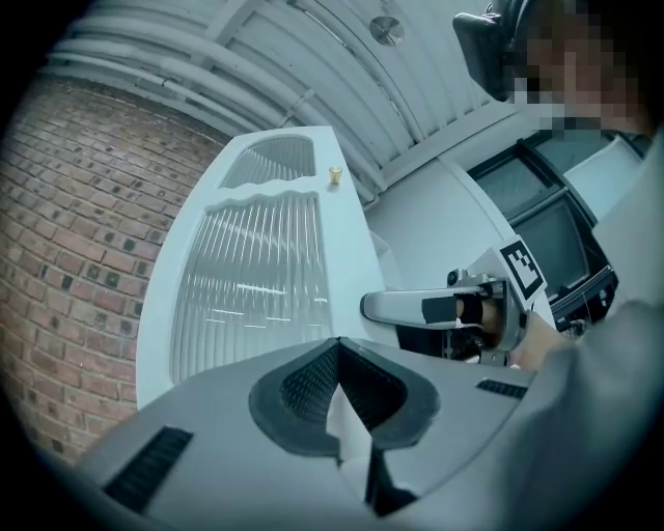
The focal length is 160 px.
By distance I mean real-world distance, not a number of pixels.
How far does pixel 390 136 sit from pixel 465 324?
5.422 ft

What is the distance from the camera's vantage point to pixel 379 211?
1.484m

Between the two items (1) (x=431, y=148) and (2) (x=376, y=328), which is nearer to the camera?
(2) (x=376, y=328)

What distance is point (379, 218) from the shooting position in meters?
1.460

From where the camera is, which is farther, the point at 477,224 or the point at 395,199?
the point at 395,199

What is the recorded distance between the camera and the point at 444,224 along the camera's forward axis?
1021 mm

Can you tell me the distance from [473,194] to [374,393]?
143.2 centimetres

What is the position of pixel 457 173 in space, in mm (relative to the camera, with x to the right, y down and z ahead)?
(1015, -749, 995)

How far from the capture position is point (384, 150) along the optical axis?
4.184 feet

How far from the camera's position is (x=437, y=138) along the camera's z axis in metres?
1.064

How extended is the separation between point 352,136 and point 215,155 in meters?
1.090

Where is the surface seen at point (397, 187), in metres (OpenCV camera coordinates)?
(0.625, -0.758, 1.392)

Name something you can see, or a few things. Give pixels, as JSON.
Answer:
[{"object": "small brass knob", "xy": [335, 175]}, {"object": "ribbed glass pane", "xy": [249, 290]}]

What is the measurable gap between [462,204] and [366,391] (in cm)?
138.3

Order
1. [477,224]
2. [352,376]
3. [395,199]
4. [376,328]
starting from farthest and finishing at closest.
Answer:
1. [395,199]
2. [477,224]
3. [376,328]
4. [352,376]

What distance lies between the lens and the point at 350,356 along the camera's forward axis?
90 millimetres

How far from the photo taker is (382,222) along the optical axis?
1427 mm

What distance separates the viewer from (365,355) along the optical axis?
7.9 centimetres
